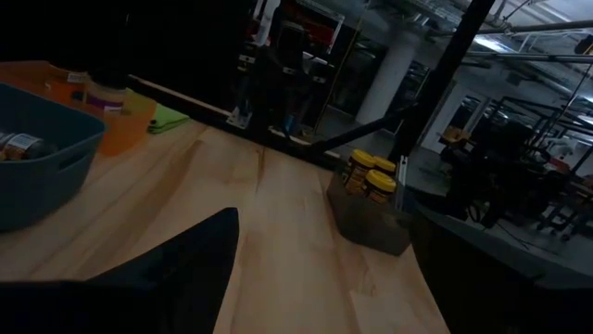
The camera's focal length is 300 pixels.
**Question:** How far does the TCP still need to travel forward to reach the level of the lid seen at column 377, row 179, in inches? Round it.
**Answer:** about 14 inches

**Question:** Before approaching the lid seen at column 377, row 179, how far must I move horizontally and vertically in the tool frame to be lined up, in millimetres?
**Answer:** right by 115 millimetres, then down by 123 millimetres

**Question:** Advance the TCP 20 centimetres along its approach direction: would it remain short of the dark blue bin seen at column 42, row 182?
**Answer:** no

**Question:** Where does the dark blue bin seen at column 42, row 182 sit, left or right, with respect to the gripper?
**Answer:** left

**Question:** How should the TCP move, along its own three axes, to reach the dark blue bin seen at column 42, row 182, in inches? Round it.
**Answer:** left by 9 inches, then down by 2 inches, then forward by 6 inches

